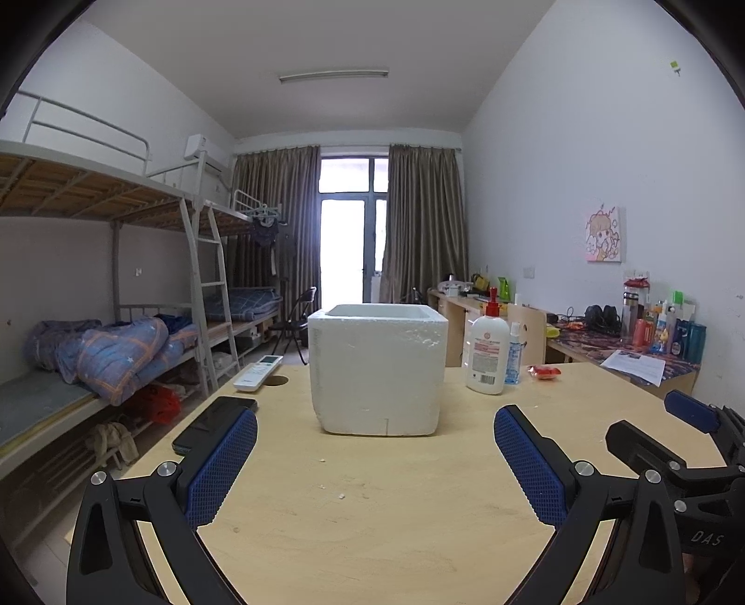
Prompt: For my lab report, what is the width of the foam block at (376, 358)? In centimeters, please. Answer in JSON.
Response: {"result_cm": 16.4}

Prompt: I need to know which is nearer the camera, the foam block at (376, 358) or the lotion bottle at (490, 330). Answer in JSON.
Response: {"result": "foam block"}

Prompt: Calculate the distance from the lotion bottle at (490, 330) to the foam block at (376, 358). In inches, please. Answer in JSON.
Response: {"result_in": 9.5}

